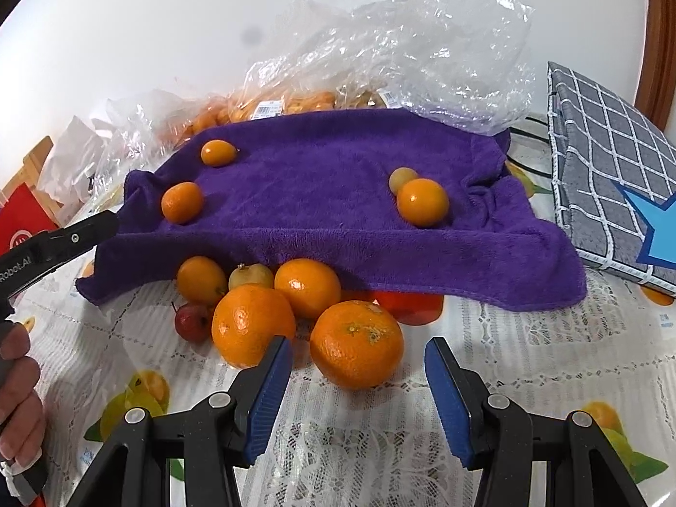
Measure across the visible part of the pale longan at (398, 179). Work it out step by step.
Actual size ≈ 2.2 cm
Endpoints: (389, 187), (412, 168)
Apparent size = √((412 − 389)² + (187 − 168)²) = 30 px
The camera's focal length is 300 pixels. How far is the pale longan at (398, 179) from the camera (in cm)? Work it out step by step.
Depth = focal length × actual size ÷ apparent size = 300 × 2.2 ÷ 30 = 22.0 cm
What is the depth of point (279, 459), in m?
0.111
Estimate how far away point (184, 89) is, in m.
0.438
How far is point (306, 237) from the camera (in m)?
0.157
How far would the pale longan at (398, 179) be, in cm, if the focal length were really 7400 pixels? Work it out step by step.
Depth = focal length × actual size ÷ apparent size = 7400 × 2.2 ÷ 30 = 542.7 cm
